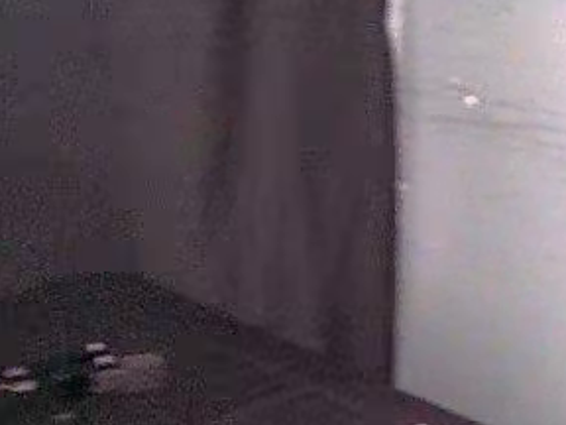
the surface at 331,152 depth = 92.1 cm
the surface at 128,321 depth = 75.8 cm
the surface at 458,0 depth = 84.3 cm
the surface at 16,130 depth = 79.3 cm
the surface at 109,20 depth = 80.4 cm
the surface at 166,117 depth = 86.3 cm
Euclidean the surface at 166,117–the surface at 128,321 = 23.4 cm
